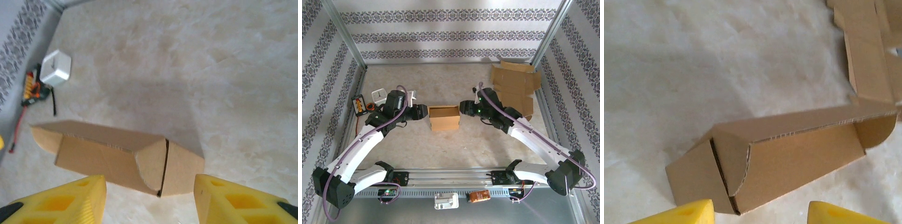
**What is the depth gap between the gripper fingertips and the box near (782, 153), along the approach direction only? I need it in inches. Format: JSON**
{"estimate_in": 3.3}

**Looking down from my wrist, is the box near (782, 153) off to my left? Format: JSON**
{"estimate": false}

